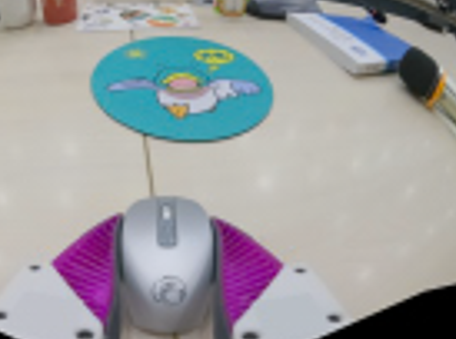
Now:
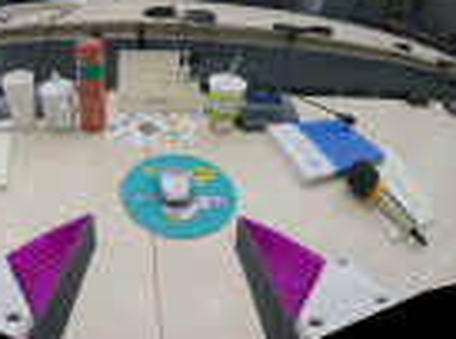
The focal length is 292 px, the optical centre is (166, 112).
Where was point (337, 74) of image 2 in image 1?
hidden
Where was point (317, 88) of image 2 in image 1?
hidden
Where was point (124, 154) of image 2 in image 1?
[100, 40]
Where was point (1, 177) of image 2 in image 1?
out of view
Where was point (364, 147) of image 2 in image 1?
[403, 47]
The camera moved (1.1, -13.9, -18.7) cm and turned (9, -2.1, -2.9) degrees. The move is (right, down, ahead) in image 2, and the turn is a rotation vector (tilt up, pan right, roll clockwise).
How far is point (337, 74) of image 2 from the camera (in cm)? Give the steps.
In image 1: hidden, so can't triangulate
Depth: about 268.6 cm
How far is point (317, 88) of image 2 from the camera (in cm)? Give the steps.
In image 1: hidden, so can't triangulate
Depth: about 275.5 cm
